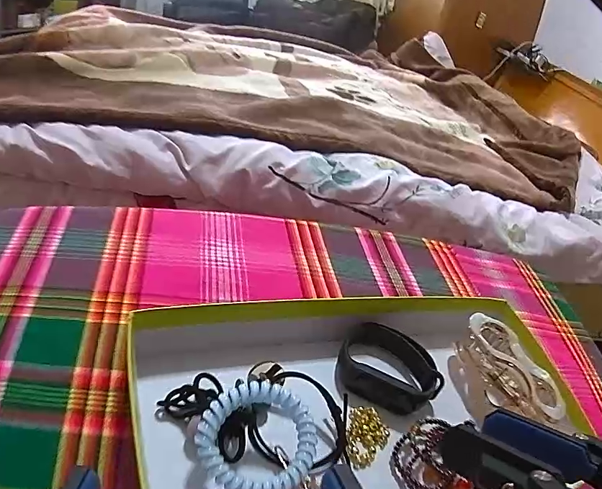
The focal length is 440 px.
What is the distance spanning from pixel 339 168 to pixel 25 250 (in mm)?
489

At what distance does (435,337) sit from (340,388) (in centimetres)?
9.6

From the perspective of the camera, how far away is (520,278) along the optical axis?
448 mm

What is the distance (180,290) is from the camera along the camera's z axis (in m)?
0.283

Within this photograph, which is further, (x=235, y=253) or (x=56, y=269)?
(x=235, y=253)

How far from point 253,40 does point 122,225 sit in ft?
4.886

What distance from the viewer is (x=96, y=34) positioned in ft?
3.085

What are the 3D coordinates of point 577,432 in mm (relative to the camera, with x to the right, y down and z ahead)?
(200, 111, 245)

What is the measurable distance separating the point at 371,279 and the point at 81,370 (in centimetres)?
23.0

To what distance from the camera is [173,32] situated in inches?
47.33

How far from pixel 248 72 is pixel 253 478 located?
1.010 metres

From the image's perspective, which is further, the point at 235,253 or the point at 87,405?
the point at 235,253

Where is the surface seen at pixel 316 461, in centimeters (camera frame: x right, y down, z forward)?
(1.0, 10.5, 19.9)

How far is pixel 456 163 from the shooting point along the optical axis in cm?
93.0

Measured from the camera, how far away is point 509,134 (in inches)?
54.78

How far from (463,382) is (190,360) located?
18.3cm

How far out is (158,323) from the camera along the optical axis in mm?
221

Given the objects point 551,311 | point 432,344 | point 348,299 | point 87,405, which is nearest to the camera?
point 87,405

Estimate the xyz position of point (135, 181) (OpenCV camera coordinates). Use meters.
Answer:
(-0.225, -0.095, 0.587)

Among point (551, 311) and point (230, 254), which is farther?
point (551, 311)

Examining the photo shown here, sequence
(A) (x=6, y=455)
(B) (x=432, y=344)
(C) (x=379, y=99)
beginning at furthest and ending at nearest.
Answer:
(C) (x=379, y=99)
(B) (x=432, y=344)
(A) (x=6, y=455)

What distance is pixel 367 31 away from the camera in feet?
8.020

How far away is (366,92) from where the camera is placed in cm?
123.8
